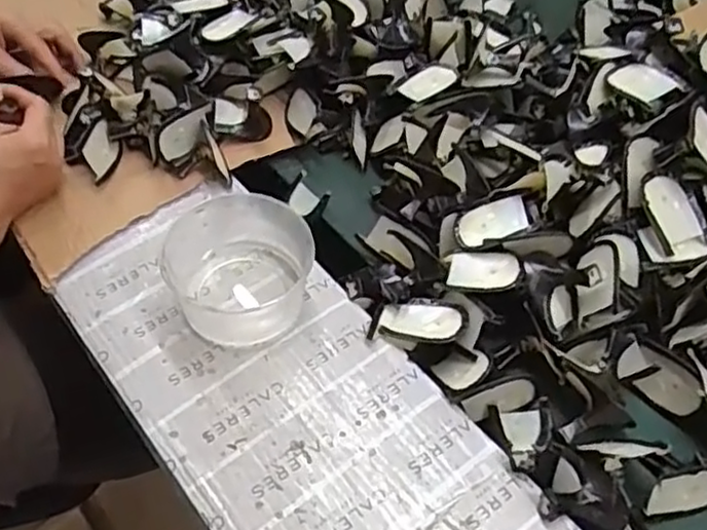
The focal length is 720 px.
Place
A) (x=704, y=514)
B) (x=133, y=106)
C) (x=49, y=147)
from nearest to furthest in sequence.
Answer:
(x=704, y=514), (x=49, y=147), (x=133, y=106)

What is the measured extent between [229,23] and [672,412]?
1.824ft

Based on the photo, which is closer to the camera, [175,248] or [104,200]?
[175,248]

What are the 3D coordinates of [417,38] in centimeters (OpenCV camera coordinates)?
(6.8, -24.0, 76.1)

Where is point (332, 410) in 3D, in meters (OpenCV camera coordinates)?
(-0.016, 0.110, 0.543)

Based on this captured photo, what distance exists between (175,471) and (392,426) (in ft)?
0.530

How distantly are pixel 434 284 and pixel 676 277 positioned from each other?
0.189 meters

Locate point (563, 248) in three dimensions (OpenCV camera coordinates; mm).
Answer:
(170, -14, 587)

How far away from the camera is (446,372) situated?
57.8 centimetres

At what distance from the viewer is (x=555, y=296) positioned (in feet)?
1.857

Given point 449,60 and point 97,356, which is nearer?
point 97,356

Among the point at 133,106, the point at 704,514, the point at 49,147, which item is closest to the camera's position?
the point at 704,514

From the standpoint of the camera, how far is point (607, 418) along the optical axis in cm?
54.3

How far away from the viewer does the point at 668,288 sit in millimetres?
583

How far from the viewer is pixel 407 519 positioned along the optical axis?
1.624ft

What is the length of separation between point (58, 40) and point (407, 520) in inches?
23.28

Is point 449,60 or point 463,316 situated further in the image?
point 449,60

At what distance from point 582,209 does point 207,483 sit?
373 mm

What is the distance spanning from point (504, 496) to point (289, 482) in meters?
0.151

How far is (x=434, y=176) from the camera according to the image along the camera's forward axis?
0.613 meters

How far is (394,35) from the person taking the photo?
0.752 meters

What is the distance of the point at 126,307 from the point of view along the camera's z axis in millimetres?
594

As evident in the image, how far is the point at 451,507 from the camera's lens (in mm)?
501
